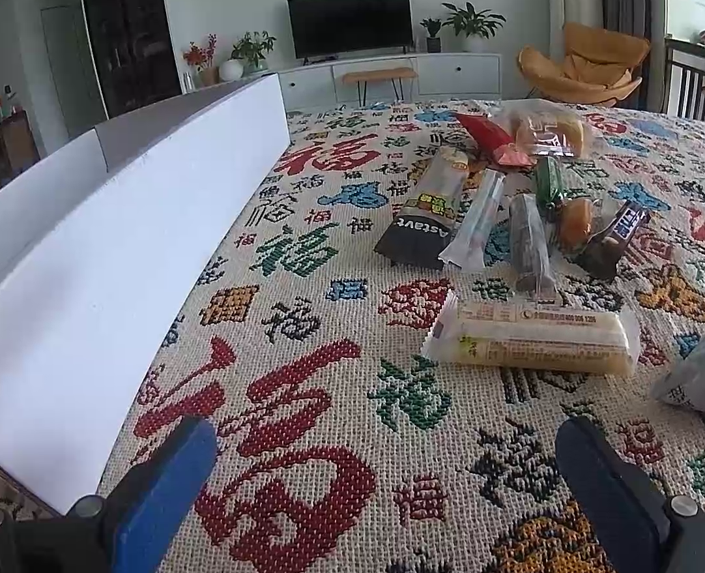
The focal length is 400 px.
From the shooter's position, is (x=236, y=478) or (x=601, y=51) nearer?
(x=236, y=478)

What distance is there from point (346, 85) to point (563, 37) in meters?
1.58

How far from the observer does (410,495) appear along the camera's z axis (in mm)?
136

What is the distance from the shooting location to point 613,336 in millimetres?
158

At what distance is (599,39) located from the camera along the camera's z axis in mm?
1796

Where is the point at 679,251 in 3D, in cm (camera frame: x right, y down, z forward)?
(23.5, -2.8, 21.9)

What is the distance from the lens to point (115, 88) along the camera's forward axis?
2650mm

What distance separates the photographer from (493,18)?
2.32 metres

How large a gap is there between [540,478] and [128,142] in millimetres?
604

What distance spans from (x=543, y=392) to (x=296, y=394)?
114mm

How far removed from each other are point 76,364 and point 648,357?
277 millimetres

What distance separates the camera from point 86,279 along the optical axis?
16.1 centimetres

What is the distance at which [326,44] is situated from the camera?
255.9 centimetres

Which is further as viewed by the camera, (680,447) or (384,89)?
(384,89)

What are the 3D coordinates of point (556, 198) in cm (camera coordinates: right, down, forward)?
(15.4, -6.9, 27.3)

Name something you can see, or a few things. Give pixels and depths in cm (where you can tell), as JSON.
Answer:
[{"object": "clear tube-like pack", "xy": [476, 227]}, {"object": "long pale-yellow wafer pack", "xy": [535, 338], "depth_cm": 16.9}, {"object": "black-ended pack", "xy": [427, 227], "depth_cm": 26.3}, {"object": "white box", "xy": [105, 273], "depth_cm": 17.5}, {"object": "red packet", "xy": [486, 133], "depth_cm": 38.3}, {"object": "orange bun", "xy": [577, 221], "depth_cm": 24.0}]

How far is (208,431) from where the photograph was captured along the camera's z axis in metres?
0.10
